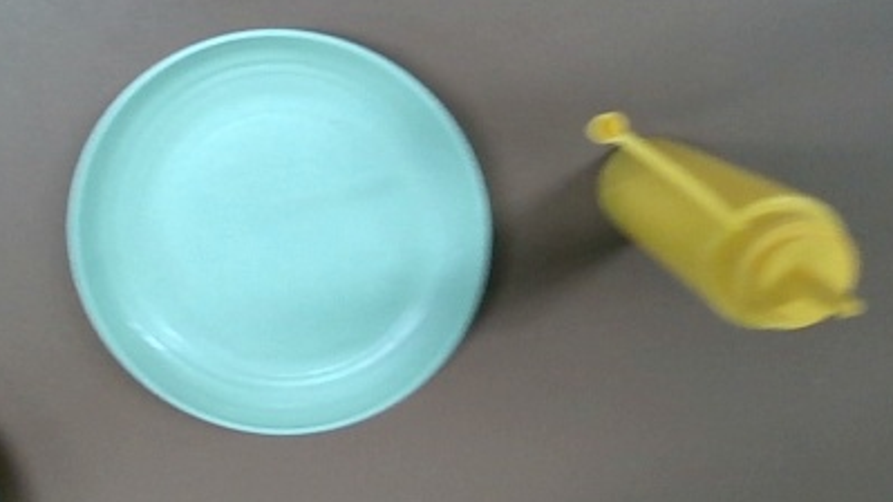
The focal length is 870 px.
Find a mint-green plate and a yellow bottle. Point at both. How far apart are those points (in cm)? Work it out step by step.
Mint-green plate: pixel (278, 231), depth ≈ 43.2 cm
Yellow bottle: pixel (728, 231), depth ≈ 29.0 cm
Difference across the image ≈ 15.8 cm
Depth difference = 43.2 - 29.0 = 14.2 cm
Distance = sqrt(difference across the image^2 + depth difference^2) = sqrt(15.8^2 + 14.2^2) = 21.2 cm
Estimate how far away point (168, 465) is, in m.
0.48
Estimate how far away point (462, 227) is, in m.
0.41
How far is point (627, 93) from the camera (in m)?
0.41
